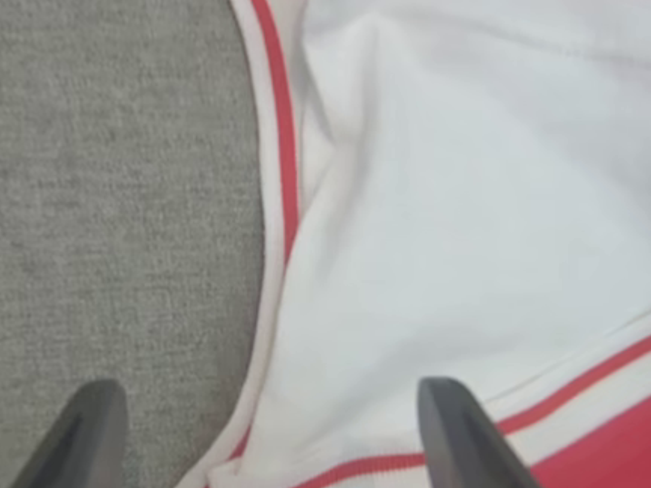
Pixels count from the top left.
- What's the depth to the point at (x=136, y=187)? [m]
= 0.153
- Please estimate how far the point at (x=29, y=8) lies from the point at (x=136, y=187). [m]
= 0.045
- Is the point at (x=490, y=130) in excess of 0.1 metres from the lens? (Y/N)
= Y
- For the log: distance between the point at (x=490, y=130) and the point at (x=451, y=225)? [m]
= 0.024
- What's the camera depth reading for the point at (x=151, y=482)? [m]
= 0.144
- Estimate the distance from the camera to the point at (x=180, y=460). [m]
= 0.146
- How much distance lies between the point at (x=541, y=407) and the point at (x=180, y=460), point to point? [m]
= 0.077
